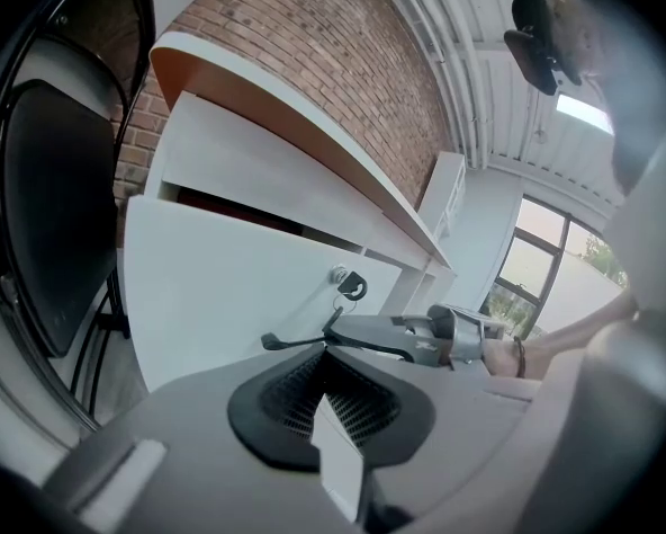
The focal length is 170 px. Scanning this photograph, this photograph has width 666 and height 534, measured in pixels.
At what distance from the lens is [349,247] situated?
32.3 cm

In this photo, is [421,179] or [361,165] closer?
[361,165]

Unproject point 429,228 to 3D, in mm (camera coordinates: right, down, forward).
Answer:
(976, -389, 1578)

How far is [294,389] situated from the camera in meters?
0.075

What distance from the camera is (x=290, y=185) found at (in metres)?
0.178

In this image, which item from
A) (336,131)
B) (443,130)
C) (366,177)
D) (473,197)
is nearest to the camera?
(336,131)

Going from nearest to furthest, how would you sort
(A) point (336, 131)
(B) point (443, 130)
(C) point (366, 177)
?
(A) point (336, 131), (C) point (366, 177), (B) point (443, 130)

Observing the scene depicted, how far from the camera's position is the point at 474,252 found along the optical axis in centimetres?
222.3

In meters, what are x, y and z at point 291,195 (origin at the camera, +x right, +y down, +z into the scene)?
(-0.047, -0.083, 0.185)

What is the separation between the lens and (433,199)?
1552 mm

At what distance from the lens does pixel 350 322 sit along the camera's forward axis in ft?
0.553

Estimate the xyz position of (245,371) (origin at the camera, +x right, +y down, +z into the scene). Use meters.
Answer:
(-0.041, 0.050, 0.068)

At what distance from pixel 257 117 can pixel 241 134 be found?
22 millimetres

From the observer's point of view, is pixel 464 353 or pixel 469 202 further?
pixel 469 202

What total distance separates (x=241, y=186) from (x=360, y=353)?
17.6cm

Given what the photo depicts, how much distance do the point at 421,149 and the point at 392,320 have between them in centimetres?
186.2

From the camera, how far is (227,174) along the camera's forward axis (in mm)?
131

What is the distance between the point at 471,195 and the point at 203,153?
11.150ft

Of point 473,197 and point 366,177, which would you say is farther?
point 473,197

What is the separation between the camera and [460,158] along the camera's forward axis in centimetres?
137.6

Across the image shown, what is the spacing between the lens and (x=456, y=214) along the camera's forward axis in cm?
203.2

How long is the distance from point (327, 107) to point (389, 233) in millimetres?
768

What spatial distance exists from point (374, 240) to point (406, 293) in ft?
1.650
